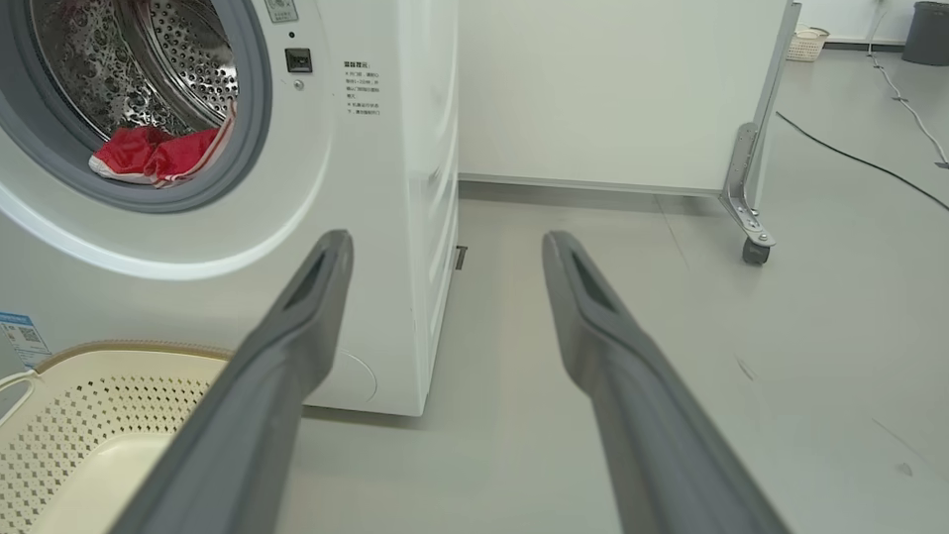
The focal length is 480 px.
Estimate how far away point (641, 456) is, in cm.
6.2
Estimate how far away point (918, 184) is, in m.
1.223
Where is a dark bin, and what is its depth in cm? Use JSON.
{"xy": [940, 19], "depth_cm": 221.9}
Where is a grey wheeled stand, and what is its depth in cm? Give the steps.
Position in the image: (747, 148)
Opposite edges: (736, 137), (753, 263)
Size in pixels = sqrt((753 - 736)^2 + (263 - 137)^2) = 127 px
Actual size ≈ 25.9 cm
Distance = focal length * actual size / size in pixels = 480 * 25.9 / 127 = 97.9 cm
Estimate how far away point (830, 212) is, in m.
1.104
